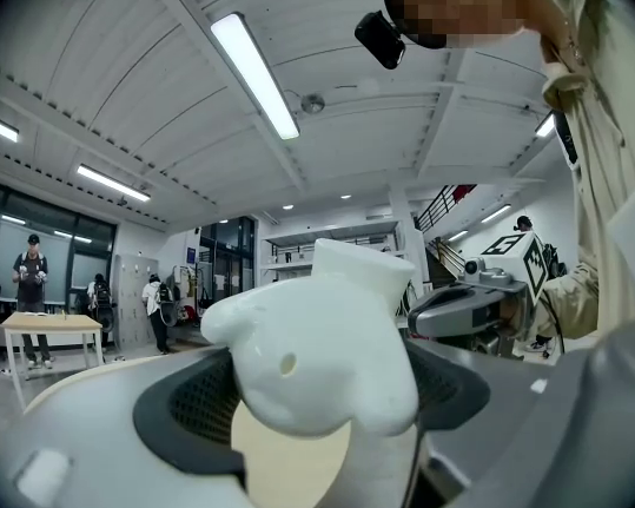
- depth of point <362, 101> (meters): 1.549
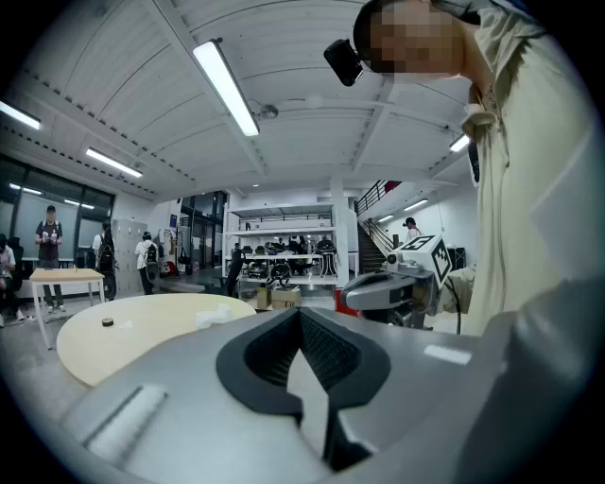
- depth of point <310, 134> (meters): 2.028
